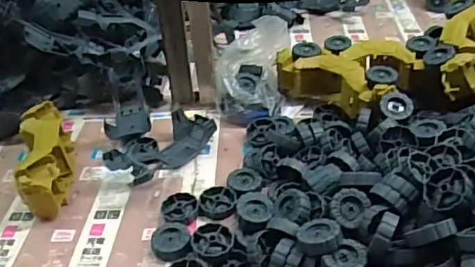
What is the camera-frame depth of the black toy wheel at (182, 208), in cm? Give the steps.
Edges: (160, 208), (198, 208)
Physical span across the line of sight ~ 3.9 cm
Span in pixels = 198 - 160 = 38 px
Focal length ~ 510 px
Distance from the camera = focal length * physical span / span in pixels = 510 * 3.9 / 38 = 52.3 cm
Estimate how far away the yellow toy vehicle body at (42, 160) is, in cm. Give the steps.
Edges: (51, 101), (39, 218)
Physical span across the line of sight ~ 13.5 cm
Span in pixels = sqrt((51 - 39)**2 + (218 - 101)**2) = 118 px
Distance from the camera = focal length * physical span / span in pixels = 510 * 13.5 / 118 = 58.3 cm
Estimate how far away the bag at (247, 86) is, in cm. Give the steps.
Edges: (261, 16), (244, 125)
Physical span across the line of sight ~ 15.1 cm
Span in pixels = sqrt((261 - 244)**2 + (125 - 16)**2) = 110 px
Distance from the camera = focal length * physical span / span in pixels = 510 * 15.1 / 110 = 70.0 cm
